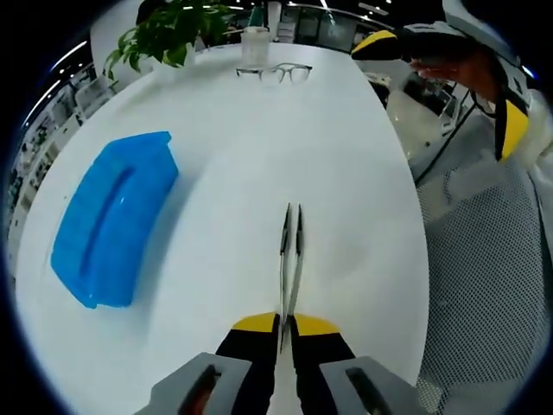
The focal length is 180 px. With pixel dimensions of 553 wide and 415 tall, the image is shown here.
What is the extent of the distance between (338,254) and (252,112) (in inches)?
9.29

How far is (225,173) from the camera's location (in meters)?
0.177

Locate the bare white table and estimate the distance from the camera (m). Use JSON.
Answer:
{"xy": [354, 165], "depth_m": 0.201}

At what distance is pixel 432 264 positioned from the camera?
17.2cm

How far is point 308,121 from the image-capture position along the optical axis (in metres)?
0.237

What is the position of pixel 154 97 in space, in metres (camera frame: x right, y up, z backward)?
(-0.345, 0.332, -0.290)

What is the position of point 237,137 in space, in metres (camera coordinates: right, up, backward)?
(-0.063, 0.111, -0.207)

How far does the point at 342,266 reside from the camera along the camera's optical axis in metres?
0.144

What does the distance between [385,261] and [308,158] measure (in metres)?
0.137

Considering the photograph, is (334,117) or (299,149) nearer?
(299,149)

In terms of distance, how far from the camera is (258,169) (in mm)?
182

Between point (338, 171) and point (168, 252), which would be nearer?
point (168, 252)

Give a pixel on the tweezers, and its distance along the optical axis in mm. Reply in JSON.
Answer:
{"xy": [299, 245], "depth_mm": 146}

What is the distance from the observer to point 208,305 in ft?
0.391

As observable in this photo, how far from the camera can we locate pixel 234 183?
17.2 centimetres

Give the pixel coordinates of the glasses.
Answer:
(275, 75)

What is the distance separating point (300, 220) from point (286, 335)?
9.3 centimetres

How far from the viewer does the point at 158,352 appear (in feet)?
0.305

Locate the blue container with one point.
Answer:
(111,219)

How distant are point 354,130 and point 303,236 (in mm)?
201

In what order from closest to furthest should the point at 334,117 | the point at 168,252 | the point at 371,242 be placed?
1. the point at 168,252
2. the point at 371,242
3. the point at 334,117
